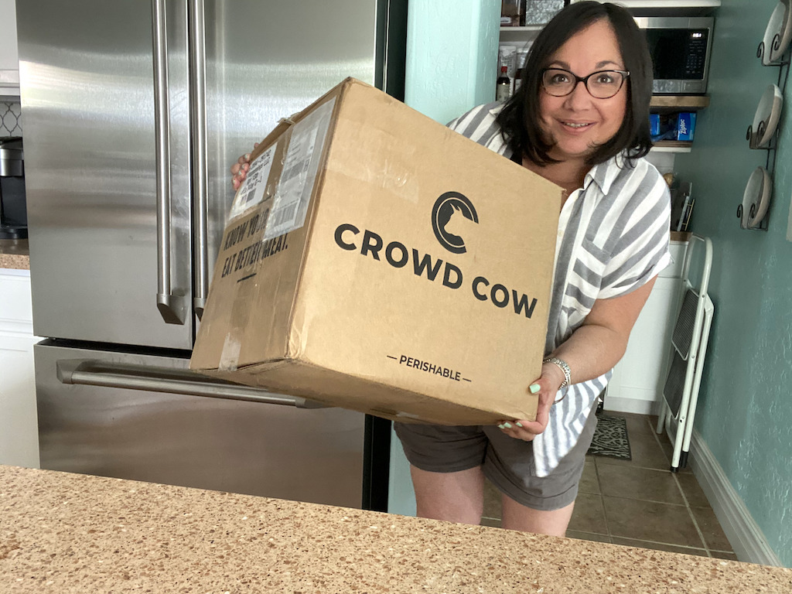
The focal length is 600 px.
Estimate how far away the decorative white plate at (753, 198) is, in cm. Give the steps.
Opposite edges: (765, 168), (745, 229)
True size ≈ 22.0 cm
Apparent size = √((765 - 745)² + (229 - 168)²) = 64 px
Depth = focal length · true size / apparent size = 600 · 22.0 / 64 = 206.2 cm
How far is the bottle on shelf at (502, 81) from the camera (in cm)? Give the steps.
Opposite edges: (504, 65), (502, 101)
True size ≈ 18.9 cm
Apparent size = √((504 - 502)² + (101 - 65)²) = 36 px
Depth = focal length · true size / apparent size = 600 · 18.9 / 36 = 315.0 cm
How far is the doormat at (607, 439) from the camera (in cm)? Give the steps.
Opposite edges: (609, 415), (609, 457)
True size ≈ 20.3 cm
Apparent size = 457 - 415 = 42 px
Depth = focal length · true size / apparent size = 600 · 20.3 / 42 = 290.0 cm
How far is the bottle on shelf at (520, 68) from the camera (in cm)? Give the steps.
Opposite edges: (527, 42), (513, 91)
True size ≈ 26.5 cm
Apparent size = √((527 - 513)² + (91 - 42)²) = 51 px
Depth = focal length · true size / apparent size = 600 · 26.5 / 51 = 311.8 cm
